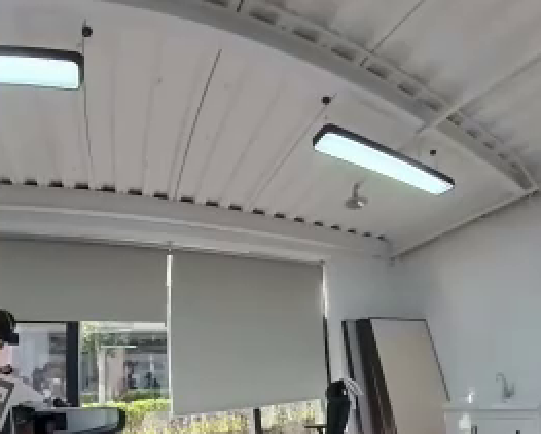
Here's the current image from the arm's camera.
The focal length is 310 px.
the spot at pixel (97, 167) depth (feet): 8.9
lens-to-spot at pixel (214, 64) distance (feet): 6.3
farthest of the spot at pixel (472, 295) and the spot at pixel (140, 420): spot at pixel (472, 295)
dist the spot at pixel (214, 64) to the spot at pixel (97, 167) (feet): 4.7
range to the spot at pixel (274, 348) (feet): 10.5
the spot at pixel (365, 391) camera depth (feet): 9.4
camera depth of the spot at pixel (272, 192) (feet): 10.4
